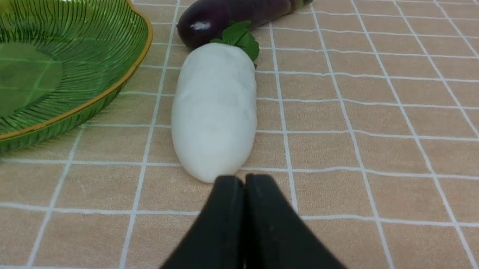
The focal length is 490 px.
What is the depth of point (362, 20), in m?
0.51
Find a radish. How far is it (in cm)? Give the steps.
Location: (214, 103)
Edges: (173, 100), (255, 103)
Apparent size = sqrt((255 - 173)**2 + (103 - 100)**2) = 82 px
Actual size ~ 5.5 cm
Depth = focal length * actual size / apparent size = 490 * 5.5 / 82 = 32.9 cm
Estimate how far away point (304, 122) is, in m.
0.37
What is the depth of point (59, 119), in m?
0.30
